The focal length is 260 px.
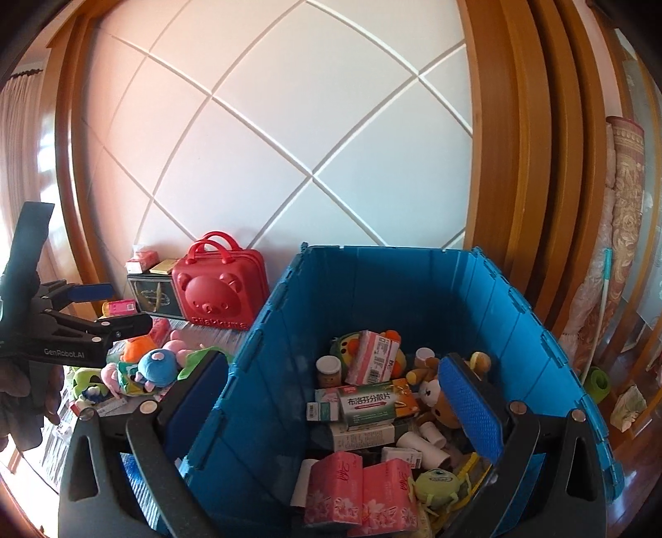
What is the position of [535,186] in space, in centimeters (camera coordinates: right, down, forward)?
(51.0, -23.4, 45.0)

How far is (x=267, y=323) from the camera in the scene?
12.51 inches

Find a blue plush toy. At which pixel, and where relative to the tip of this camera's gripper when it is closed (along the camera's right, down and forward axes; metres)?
(157, 366), offset (-0.397, 0.161, 0.333)

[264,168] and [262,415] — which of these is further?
[264,168]

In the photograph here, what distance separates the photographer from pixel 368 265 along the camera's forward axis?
570 millimetres

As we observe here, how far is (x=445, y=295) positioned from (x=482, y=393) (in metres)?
0.547

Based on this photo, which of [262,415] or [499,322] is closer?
[262,415]

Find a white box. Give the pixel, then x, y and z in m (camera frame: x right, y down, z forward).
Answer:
(363,437), at (0.057, 0.274, 0.383)

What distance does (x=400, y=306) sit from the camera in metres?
0.601

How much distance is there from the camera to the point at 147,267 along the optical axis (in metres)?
0.777

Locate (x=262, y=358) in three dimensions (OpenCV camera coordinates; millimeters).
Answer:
(-81, 93, 287)

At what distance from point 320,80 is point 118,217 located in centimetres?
95.5

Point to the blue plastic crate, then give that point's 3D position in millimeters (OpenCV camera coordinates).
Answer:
(371,280), at (95, 0, 585)

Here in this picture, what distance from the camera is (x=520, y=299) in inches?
12.86

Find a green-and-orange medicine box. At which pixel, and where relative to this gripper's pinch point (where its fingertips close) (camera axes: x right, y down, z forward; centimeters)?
(373, 404), offset (7.9, 19.2, 29.8)

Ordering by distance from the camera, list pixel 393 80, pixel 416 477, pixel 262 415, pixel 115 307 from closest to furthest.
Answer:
1. pixel 262 415
2. pixel 416 477
3. pixel 393 80
4. pixel 115 307

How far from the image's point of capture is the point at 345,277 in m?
0.590

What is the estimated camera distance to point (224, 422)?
19.0cm

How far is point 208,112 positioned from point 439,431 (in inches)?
39.61

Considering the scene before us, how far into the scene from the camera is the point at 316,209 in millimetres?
714

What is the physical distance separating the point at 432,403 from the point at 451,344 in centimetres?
23.3
